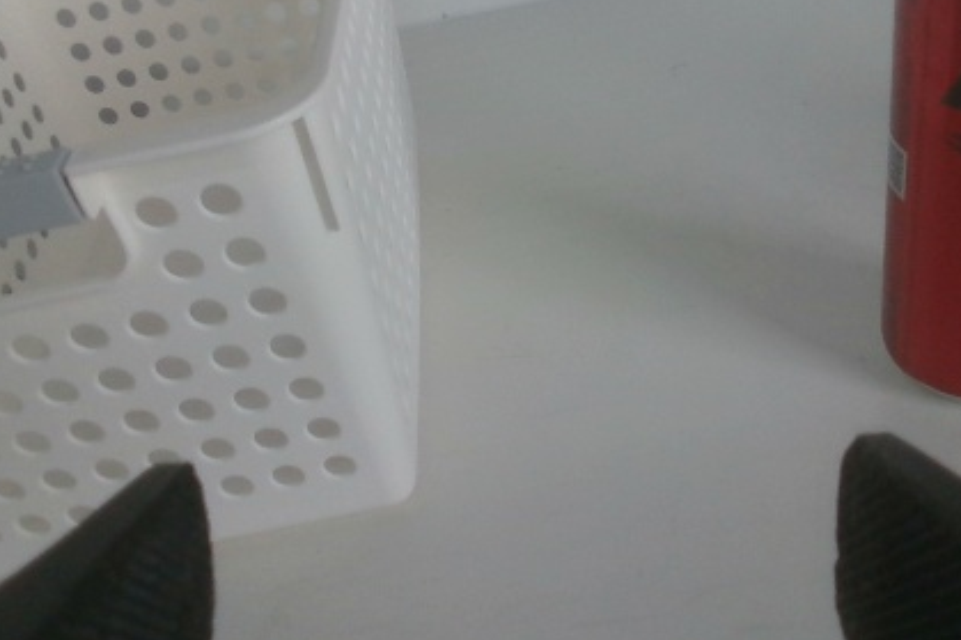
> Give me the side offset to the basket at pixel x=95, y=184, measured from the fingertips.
left by 3.7 in
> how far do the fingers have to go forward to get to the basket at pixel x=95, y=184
4.7 in
